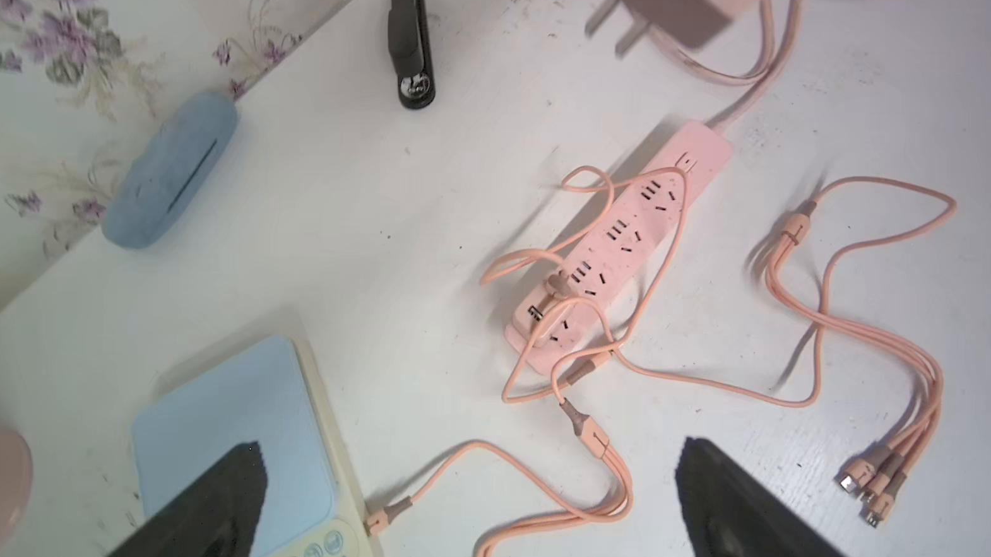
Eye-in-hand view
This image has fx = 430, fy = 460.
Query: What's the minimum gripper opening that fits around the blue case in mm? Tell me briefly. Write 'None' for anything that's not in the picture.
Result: Close to 60 mm.
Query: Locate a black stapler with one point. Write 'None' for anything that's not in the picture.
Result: x=412, y=47
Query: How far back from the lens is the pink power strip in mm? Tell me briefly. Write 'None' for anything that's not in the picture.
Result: I'd say 320 mm.
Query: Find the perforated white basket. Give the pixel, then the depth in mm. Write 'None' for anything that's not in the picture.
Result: None
